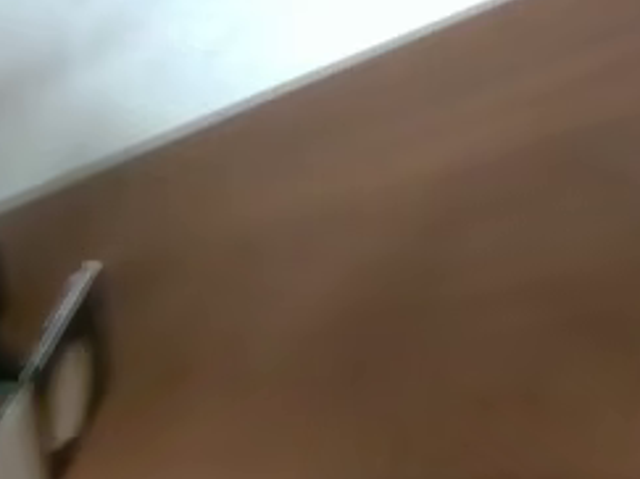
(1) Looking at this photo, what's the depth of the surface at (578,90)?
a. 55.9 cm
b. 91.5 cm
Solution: a.
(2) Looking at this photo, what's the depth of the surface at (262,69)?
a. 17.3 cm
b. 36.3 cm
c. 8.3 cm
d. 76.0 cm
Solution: d.
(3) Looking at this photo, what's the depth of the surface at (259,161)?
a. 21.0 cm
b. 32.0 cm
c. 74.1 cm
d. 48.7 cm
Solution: c.
